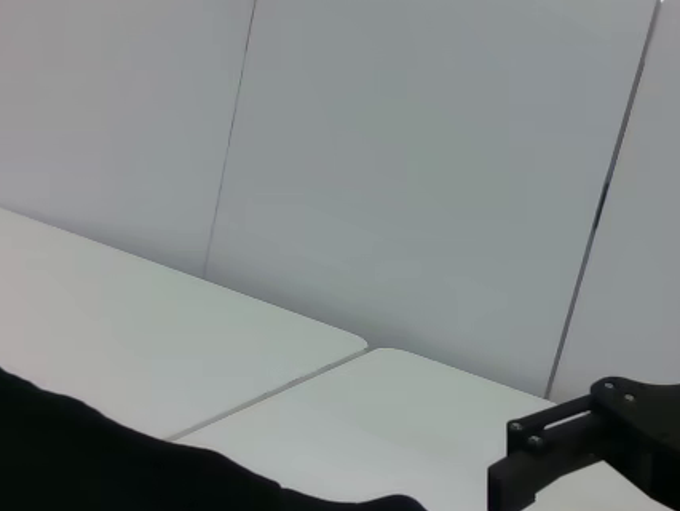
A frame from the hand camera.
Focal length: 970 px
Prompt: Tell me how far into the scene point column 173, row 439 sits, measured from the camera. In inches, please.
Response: 24.8

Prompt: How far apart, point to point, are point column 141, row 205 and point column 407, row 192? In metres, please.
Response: 0.312

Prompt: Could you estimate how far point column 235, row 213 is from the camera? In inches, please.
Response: 40.3

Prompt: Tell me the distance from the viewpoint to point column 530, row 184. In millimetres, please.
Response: 895

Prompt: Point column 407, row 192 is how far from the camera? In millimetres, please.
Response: 944

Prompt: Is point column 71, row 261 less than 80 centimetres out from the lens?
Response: No.

